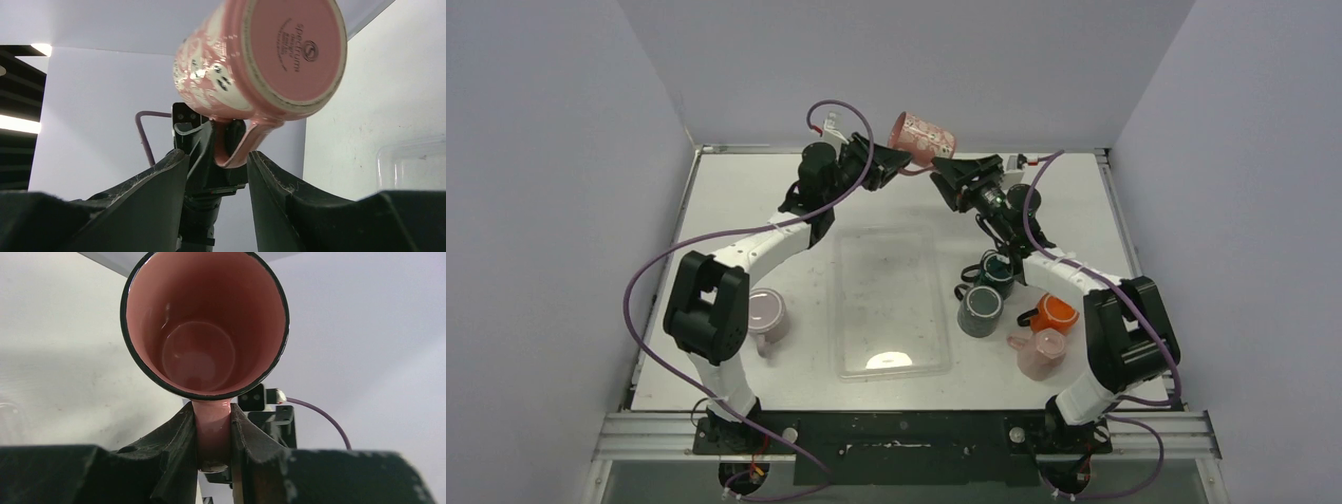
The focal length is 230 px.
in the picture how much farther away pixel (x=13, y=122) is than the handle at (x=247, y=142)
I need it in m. 1.721
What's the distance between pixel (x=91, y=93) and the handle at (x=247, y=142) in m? 0.812
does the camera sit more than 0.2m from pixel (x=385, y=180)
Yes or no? yes
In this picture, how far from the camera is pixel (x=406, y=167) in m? 0.337
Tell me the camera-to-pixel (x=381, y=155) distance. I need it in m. 0.394
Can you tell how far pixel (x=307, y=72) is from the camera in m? 0.121
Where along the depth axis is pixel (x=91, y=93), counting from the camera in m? 0.804
